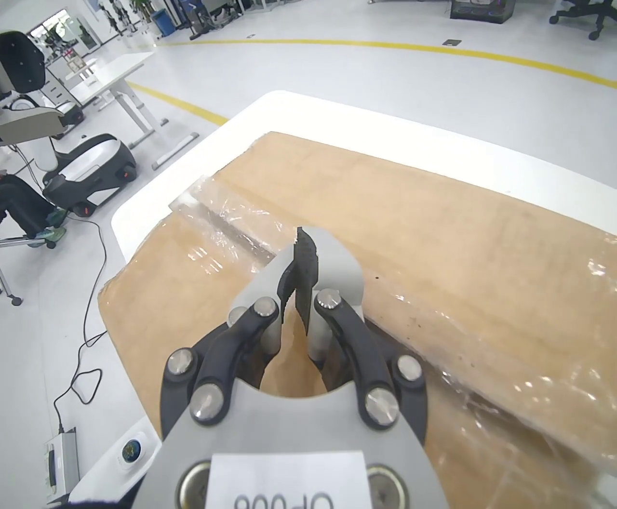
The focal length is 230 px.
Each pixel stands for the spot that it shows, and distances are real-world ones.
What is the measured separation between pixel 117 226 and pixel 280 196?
0.546 m

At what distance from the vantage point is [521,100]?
1155 mm

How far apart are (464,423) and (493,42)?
2.511 metres

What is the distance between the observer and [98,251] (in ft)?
4.968

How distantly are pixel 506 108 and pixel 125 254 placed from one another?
71.76 inches

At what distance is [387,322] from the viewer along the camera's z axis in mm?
113

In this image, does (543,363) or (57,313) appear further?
(57,313)

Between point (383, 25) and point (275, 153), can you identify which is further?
point (383, 25)

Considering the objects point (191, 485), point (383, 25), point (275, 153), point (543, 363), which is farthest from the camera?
point (383, 25)

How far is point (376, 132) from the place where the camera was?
1.458ft

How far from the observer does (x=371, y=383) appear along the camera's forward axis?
6.1 centimetres

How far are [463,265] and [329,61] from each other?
8.103ft

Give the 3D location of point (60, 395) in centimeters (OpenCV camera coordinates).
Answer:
(-117.7, 73.1, 103.7)

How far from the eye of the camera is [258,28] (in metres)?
3.121

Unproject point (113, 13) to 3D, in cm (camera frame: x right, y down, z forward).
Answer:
(-366.5, -461.7, 402.2)

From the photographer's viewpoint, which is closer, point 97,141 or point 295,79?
point 97,141

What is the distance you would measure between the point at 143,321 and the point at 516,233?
0.246 metres

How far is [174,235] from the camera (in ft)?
0.643

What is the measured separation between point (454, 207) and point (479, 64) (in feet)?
6.752

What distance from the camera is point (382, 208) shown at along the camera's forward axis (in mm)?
154

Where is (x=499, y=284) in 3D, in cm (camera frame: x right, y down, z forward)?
(9.9, 1.9, 10.8)

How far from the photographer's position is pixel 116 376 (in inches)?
39.68

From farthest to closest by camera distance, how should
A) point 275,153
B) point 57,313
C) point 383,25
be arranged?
point 383,25
point 57,313
point 275,153
